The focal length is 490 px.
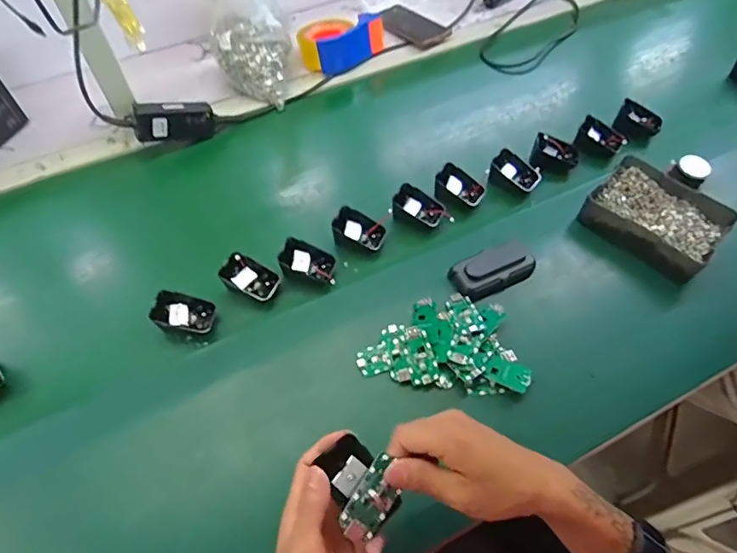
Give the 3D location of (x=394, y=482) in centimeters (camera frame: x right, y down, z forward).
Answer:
(1.9, 15.4, 36.5)

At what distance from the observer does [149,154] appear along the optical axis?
81.3cm

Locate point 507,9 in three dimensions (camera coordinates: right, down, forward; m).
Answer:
(0.308, -0.589, 1.079)

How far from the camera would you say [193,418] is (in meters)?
0.518

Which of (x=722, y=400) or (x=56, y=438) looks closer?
(x=56, y=438)

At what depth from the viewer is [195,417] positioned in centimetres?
51.9

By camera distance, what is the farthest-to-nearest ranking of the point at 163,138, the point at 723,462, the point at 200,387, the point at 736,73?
the point at 723,462
the point at 736,73
the point at 163,138
the point at 200,387

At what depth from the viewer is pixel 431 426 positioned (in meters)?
0.366

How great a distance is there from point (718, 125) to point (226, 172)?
959 millimetres

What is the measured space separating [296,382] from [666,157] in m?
0.926

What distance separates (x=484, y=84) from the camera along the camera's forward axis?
91.7 centimetres

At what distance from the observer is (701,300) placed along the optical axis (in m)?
0.620

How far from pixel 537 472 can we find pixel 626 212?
43.2cm

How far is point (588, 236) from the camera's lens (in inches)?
26.09

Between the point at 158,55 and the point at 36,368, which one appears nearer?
the point at 36,368

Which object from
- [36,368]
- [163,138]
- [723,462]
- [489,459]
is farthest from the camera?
[723,462]

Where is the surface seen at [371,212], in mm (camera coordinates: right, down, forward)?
(6, -133, 1009)

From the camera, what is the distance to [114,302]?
106.6 cm

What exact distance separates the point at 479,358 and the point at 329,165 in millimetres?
575

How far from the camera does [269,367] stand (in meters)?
0.540

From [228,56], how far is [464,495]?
743 mm

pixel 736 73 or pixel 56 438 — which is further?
pixel 736 73

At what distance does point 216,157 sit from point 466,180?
1.739 feet
